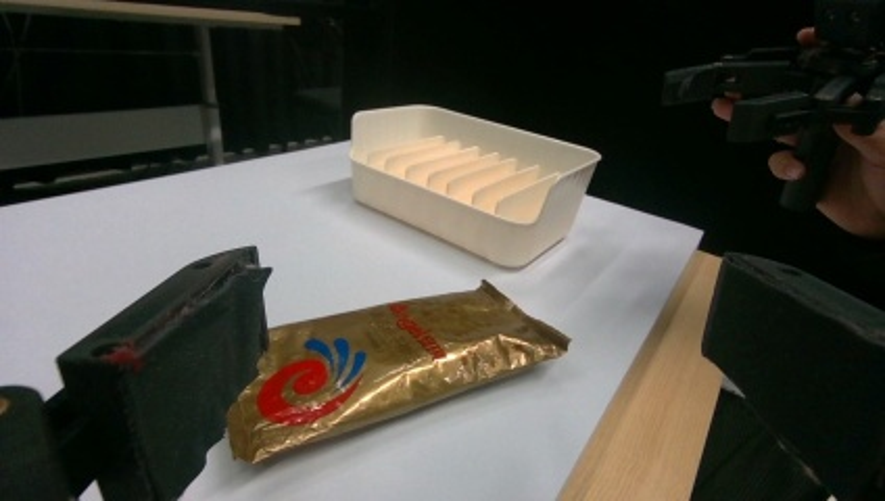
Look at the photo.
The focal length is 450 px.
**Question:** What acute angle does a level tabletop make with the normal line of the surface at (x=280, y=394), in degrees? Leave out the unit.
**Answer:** 89

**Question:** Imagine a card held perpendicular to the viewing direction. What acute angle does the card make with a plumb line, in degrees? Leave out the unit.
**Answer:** 27

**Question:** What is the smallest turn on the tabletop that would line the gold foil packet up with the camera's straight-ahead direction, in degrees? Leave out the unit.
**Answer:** 56

